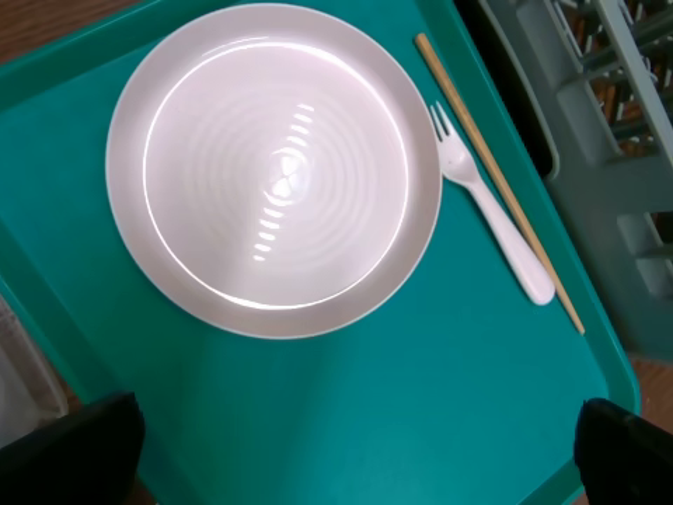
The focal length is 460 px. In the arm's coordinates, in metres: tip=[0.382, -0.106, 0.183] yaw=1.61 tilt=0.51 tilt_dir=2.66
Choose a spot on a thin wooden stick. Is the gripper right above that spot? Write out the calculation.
Thin wooden stick: pixel (422, 42)
Going straight down, the gripper lands at: (276, 305)
Error right in the picture ≈ 0.091 m
Error up in the picture ≈ 0.166 m
Picture right, in the arm's axes = (cos(yaw), sin(yaw)) = (cos(1.61), sin(1.61)) = (-0.039, 0.999)
Picture up, in the arm's axes = (-sin(yaw), cos(yaw)) = (-0.999, -0.039)
Move = error right × picture right + error up × picture up = 0.091 × (-0.039, 0.999) + 0.166 × (-0.999, -0.039) = (-0.169, 0.084) m
New position = tip + move = (0.382, -0.106) + (-0.169, 0.084) = (0.213, -0.022) m
Distance to move = √((-0.169)² + 0.084²) = 0.189 m
Lined up (within 0.02 m)? 0.189 ≥ 0.02, so no
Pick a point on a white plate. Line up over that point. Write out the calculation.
White plate: pixel (272, 170)
Going straight down, the gripper lands at: (276, 305)
Error right in the picture ≈ -0.002 m
Error up in the picture ≈ 0.079 m
Picture right, in the arm's axes = (cos(yaw), sin(yaw)) = (cos(1.61), sin(1.61)) = (-0.039, 0.999)
Picture up, in the arm's axes = (-sin(yaw), cos(yaw)) = (-0.999, -0.039)
Move = error right × picture right + error up × picture up = -0.002 × (-0.039, 0.999) + 0.079 × (-0.999, -0.039) = (-0.079, -0.005) m
New position = tip + move = (0.382, -0.106) + (-0.079, -0.005) = (0.303, -0.111) m
Distance to move = √((-0.079)² + (-0.005)²) = 0.079 m
Lined up already (within 0.02 m)? 0.079 ≥ 0.02, so no
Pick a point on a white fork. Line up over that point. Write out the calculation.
White fork: pixel (457, 160)
Going straight down, the gripper lands at: (276, 305)
Error right in the picture ≈ 0.116 m
Error up in the picture ≈ 0.092 m
Picture right, in the arm's axes = (cos(yaw), sin(yaw)) = (cos(1.61), sin(1.61)) = (-0.039, 0.999)
Picture up, in the arm's axes = (-sin(yaw), cos(yaw)) = (-0.999, -0.039)
Move = error right × picture right + error up × picture up = 0.116 × (-0.039, 0.999) + 0.092 × (-0.999, -0.039) = (-0.096, 0.112) m
New position = tip + move = (0.382, -0.106) + (-0.096, 0.112) = (0.286, 0.006) m
Distance to move = √((-0.096)² + 0.112²) = 0.148 m
Lined up already (within 0.02 m)? 0.148 ≥ 0.02, so no
